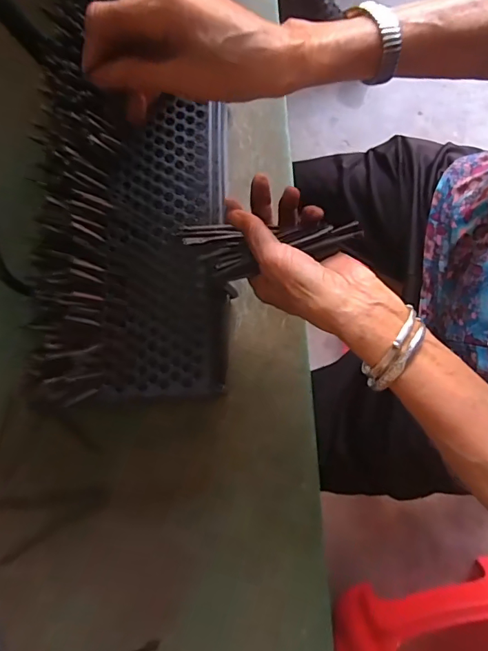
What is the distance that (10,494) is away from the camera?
479 mm

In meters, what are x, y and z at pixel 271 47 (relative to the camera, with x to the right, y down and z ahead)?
(0.017, -0.176, 0.260)

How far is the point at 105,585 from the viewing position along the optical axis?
464 mm

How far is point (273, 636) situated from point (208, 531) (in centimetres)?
10.0

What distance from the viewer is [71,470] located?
473 mm

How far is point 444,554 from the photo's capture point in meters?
0.956

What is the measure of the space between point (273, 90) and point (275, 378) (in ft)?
0.848

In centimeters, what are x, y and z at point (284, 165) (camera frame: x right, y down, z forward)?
(4.5, -17.7, 46.8)

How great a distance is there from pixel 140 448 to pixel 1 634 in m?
0.177

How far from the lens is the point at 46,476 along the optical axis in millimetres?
477

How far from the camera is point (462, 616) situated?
84.7 cm

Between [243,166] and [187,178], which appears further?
[243,166]

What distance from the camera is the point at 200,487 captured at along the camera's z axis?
0.452 metres

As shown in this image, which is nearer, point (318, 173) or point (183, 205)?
point (183, 205)

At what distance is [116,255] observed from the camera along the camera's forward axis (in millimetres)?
396

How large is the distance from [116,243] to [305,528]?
30.2cm

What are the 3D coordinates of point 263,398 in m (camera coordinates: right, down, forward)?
(0.022, 0.061, 0.437)

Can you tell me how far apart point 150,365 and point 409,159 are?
1.249 feet

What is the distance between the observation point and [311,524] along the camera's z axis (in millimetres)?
445

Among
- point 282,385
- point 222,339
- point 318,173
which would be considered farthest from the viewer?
point 318,173

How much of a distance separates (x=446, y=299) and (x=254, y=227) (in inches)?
8.99

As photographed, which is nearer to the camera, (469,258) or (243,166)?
(469,258)

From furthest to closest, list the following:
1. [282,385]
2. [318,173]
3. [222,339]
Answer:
[318,173], [282,385], [222,339]
